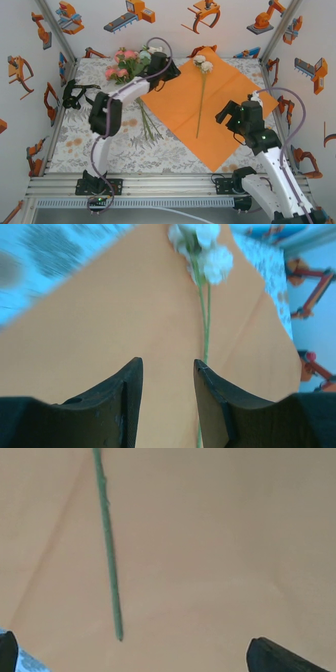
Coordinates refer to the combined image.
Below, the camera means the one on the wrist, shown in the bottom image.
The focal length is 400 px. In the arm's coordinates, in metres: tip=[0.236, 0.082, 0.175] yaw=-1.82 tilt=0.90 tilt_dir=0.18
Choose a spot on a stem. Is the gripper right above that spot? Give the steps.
Stem: at (118, 630)
Going straight down, the gripper lands at: (237, 604)
Error right in the image ≈ -0.099 m
Error up in the image ≈ -0.027 m
Image right, in the arm's axes = (cos(yaw), sin(yaw)) = (cos(-1.82), sin(-1.82)) = (-0.247, -0.969)
Image up, in the arm's axes = (-sin(yaw), cos(yaw)) = (0.969, -0.247)
Move = error right × image right + error up × image up = -0.099 × (-0.247, -0.969) + (-0.027) × (0.969, -0.247) = (-0.002, 0.103) m
Target = tip + move = (0.236, 0.082) + (-0.002, 0.103) = (0.234, 0.185) m
Length of the move = √((-0.002)² + 0.103²) = 0.103 m
Lined up (within 0.02 m)? 0.103 ≥ 0.02, so no
